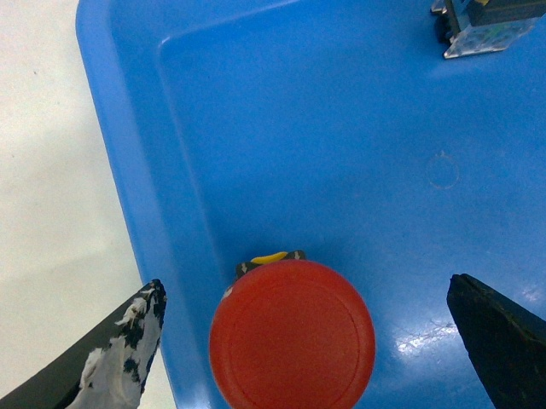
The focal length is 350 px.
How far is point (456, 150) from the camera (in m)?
0.162
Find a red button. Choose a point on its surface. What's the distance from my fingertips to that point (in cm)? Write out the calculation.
Where the fingertips would meet: pixel (311, 290), depth ≈ 10.0 cm
Red button: pixel (293, 340), depth ≈ 7.7 cm
Ahead = object depth − fingertip depth = 7.7 − 10.0 = -2.3 cm
Right of the fingertips ≈ -0.6 cm
Down from the fingertips ≈ 0.6 cm
Distance = √(ahead² + right² + down²) = √((-2.3)² + (-0.6)² + 0.6²) = 2.5 cm
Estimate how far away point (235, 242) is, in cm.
15.2
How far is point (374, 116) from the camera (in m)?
0.163
